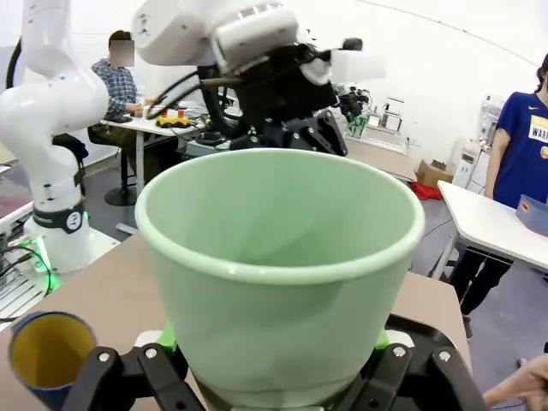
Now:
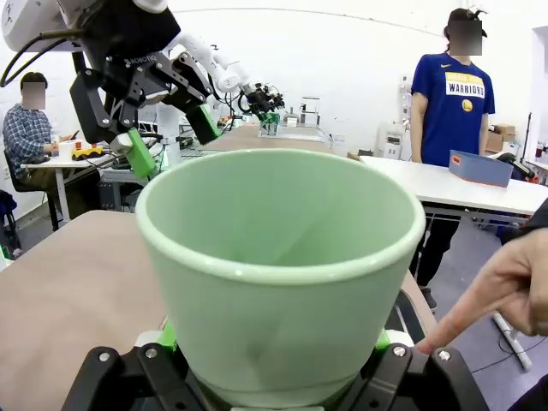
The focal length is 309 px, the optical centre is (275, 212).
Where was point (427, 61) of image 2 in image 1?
[517, 99]
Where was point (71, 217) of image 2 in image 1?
[145, 178]
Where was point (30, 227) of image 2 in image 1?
[96, 175]
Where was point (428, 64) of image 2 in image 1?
[517, 103]
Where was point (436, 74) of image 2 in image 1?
[522, 115]
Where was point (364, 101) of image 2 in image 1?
[446, 112]
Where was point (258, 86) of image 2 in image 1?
[352, 89]
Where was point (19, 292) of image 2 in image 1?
[121, 283]
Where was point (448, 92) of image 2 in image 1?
[530, 136]
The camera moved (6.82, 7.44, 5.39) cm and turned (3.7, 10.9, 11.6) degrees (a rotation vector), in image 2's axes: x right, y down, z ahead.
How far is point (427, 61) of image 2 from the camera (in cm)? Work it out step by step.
In image 1: (517, 99)
Lens distortion: too large to triangulate
Estimated depth ≈ 127.1 cm
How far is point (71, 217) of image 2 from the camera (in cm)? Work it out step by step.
In image 1: (145, 178)
Lens distortion: too large to triangulate
Estimated depth ≈ 170.8 cm
